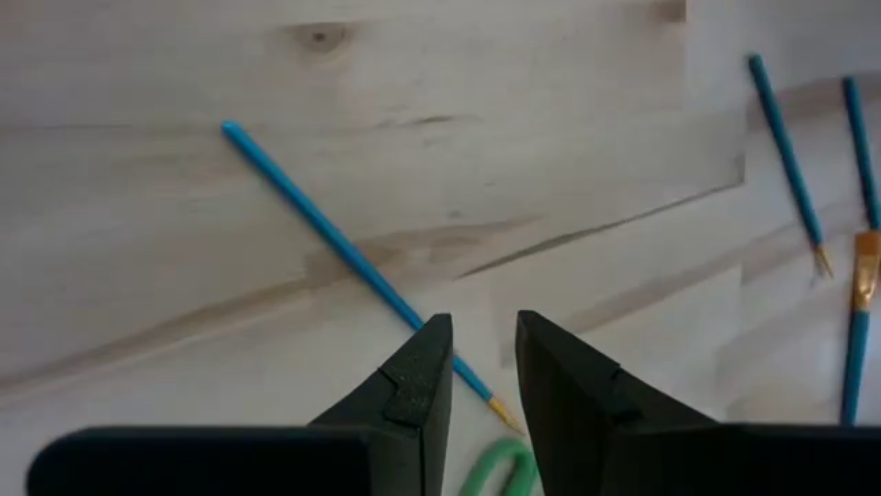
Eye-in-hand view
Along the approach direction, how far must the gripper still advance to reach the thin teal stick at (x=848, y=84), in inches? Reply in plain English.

To be level with the thin teal stick at (x=848, y=84), the gripper must still advance 6.8 in.

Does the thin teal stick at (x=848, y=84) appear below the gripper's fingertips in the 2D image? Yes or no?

No.

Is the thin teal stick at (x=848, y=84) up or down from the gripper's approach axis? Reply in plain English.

For pointing at the thin teal stick at (x=848, y=84), the required vertical shift in the gripper's own frame is up.

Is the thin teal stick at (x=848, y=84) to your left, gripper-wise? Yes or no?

no

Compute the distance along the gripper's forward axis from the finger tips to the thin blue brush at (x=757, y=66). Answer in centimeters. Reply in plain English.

Counting only the direction the gripper points, the thin blue brush at (x=757, y=66) is ahead of the jaw tips by 13.4 cm.

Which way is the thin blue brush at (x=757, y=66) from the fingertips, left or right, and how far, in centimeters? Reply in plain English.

The side-to-side move that centers the gripper on the thin blue brush at (x=757, y=66) is 14.0 cm to the right.

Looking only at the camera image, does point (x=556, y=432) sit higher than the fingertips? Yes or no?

No.

